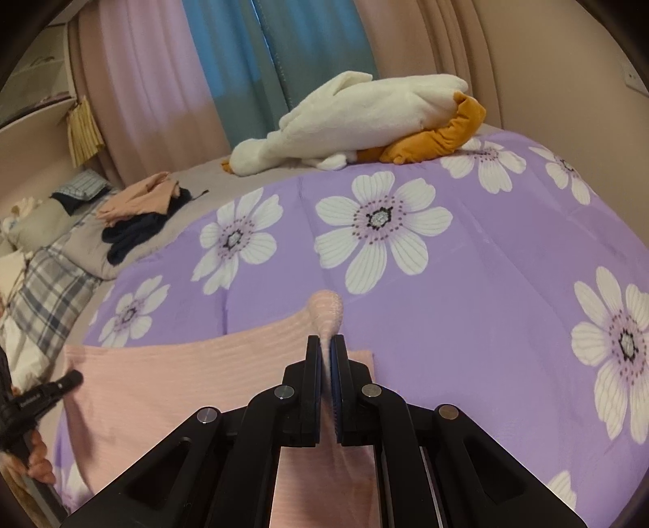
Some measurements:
Report the depth value at the surface at (x=226, y=116). Answer in centimetres. Number only.
103.1
which is nearer, the surface at (x=140, y=208) or the surface at (x=429, y=397)
surface at (x=429, y=397)
How far off is the surface at (x=133, y=168) from whoever took this picture (centimetres)? Number only.
110.6
Quick one: depth of the surface at (x=303, y=207) (centimetres)? Number only.
46.7
How far apart, point to point, are the surface at (x=303, y=207) and the surface at (x=140, y=208) (centimetres)? Number only.
50.6
depth check: the surface at (x=510, y=293) vs the surface at (x=497, y=383), which is farther
surface at (x=510, y=293)
